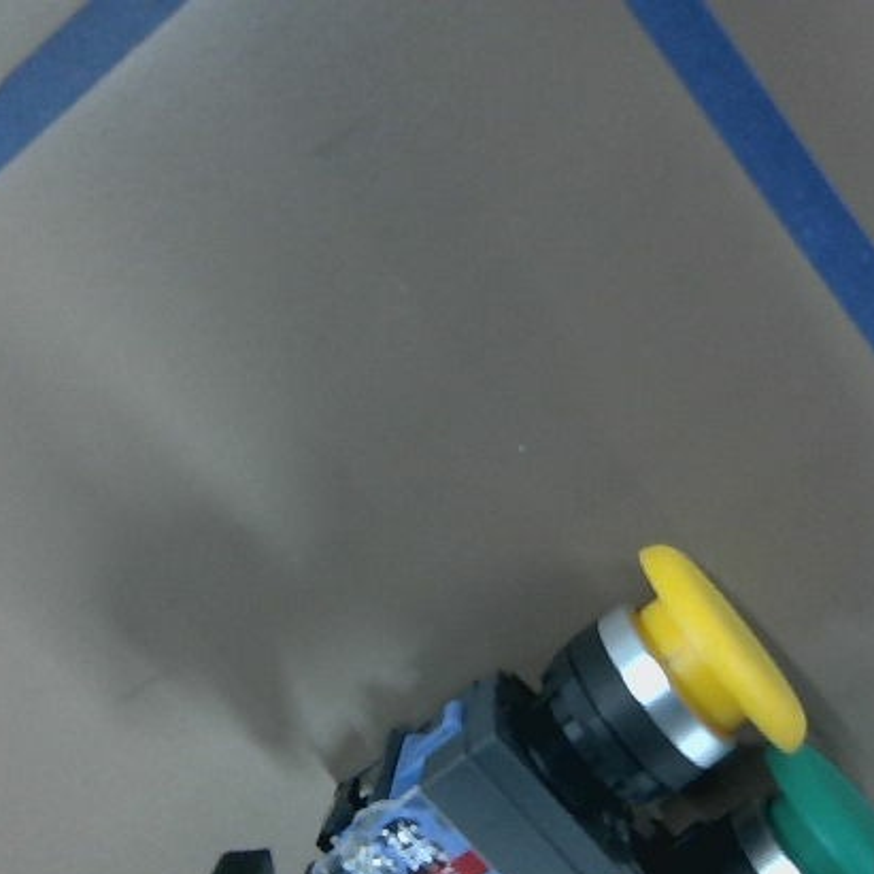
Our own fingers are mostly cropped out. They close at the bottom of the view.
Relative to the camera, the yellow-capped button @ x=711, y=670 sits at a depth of 16 cm.
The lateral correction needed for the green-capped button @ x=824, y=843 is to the right.
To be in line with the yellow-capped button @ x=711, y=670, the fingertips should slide 2 cm to the right.
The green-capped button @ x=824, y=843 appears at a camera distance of 16 cm.
